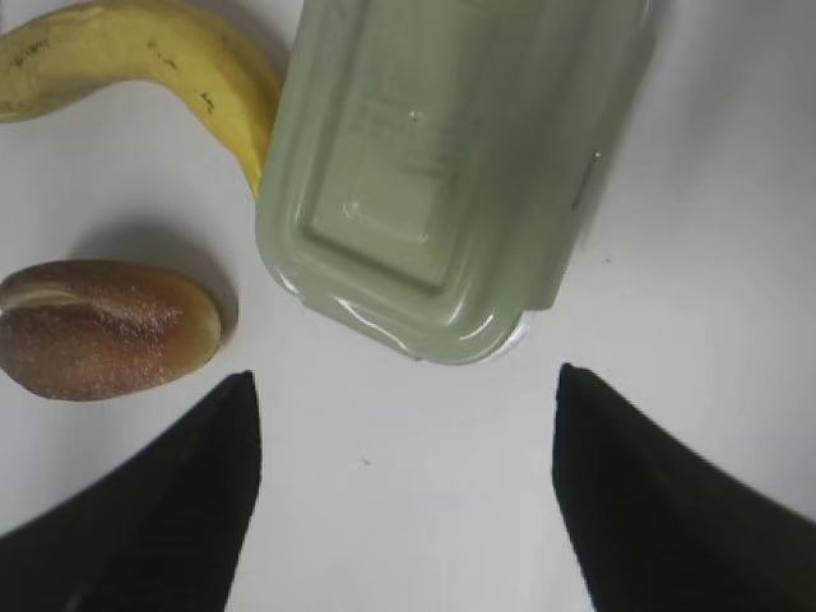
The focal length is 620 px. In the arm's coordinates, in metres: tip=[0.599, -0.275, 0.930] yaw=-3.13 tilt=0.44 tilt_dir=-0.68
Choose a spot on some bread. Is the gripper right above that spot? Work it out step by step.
Bread: at (92, 330)
Going straight down, the gripper lands at: (488, 325)
Gap right in the image ≈ -0.168 m
Gap up in the image ≈ -0.015 m
Image right, in the arm's axes = (cos(yaw), sin(yaw)) = (cos(-3.13), sin(-3.13)) = (-1.000, -0.012)
Image up, in the arm's axes = (-sin(yaw), cos(yaw)) = (0.012, -1.000)
Move = gap right × image right + gap up × image up = -0.168 × (-1.000, -0.012) + (-0.015) × (0.012, -1.000) = (0.168, 0.017) m
Goal = tip + move = (0.599, -0.275) + (0.168, 0.017) = (0.767, -0.258) m
Length of the move = √(0.168² + 0.017²) = 0.169 m
Lined up (within 0.02 m)? 0.169 ≥ 0.02, so no
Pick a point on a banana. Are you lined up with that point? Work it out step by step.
Banana: at (78, 50)
Going straight down, the gripper lands at: (488, 325)
Gap right in the image ≈ -0.179 m
Gap up in the image ≈ 0.100 m
Image right, in the arm's axes = (cos(yaw), sin(yaw)) = (cos(-3.13), sin(-3.13)) = (-1.000, -0.012)
Image up, in the arm's axes = (-sin(yaw), cos(yaw)) = (0.012, -1.000)
Move = gap right × image right + gap up × image up = -0.179 × (-1.000, -0.012) + 0.100 × (0.012, -1.000) = (0.180, -0.098) m
Goal = tip + move = (0.599, -0.275) + (0.180, -0.098) = (0.779, -0.373) m
Length of the move = √(0.180² + (-0.098)²) = 0.205 m
Lined up (within 0.02 m)? 0.205 ≥ 0.02, so no
